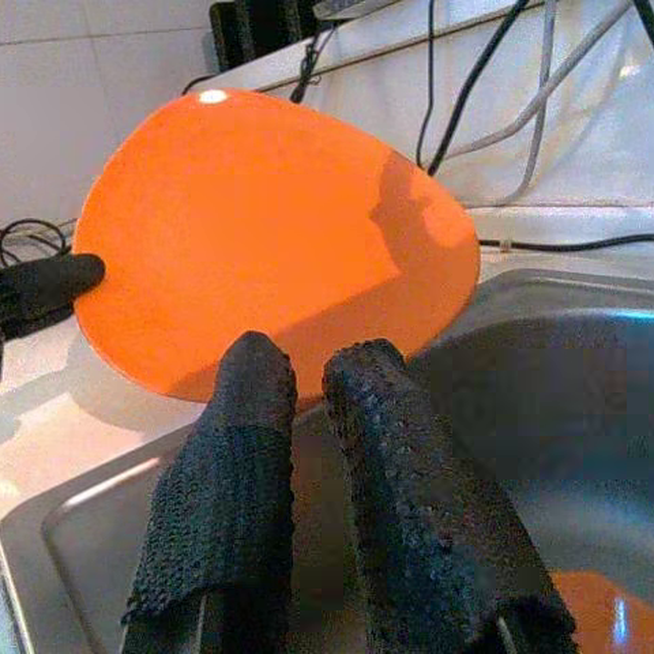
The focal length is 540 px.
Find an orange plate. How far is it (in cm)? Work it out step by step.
Pixel: (245, 211)
Endpoints: (90, 195), (440, 330)
Size in pixels = √((440 - 90)² + (330 - 195)²) = 375 px
Real size ≈ 22.2 cm
Distance = focal length × real size / size in pixels = 540 × 22.2 / 375 = 32.0 cm
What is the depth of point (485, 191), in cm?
51.5
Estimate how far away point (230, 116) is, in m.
0.37
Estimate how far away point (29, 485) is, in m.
0.29
